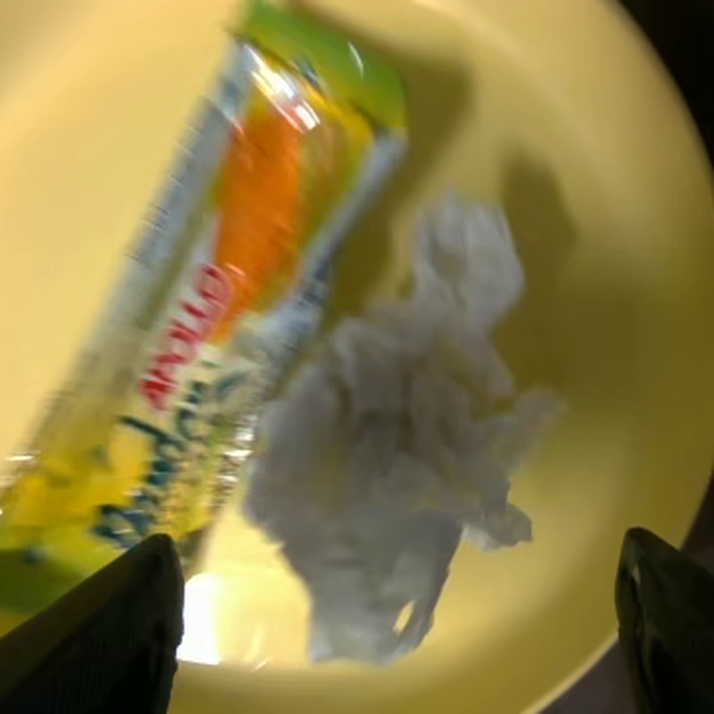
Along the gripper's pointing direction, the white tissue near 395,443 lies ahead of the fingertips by 2.1 cm.
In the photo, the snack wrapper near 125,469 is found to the left of the gripper.
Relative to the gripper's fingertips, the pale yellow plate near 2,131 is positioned 8.7 cm to the left, 5.7 cm up and 8.0 cm forward.
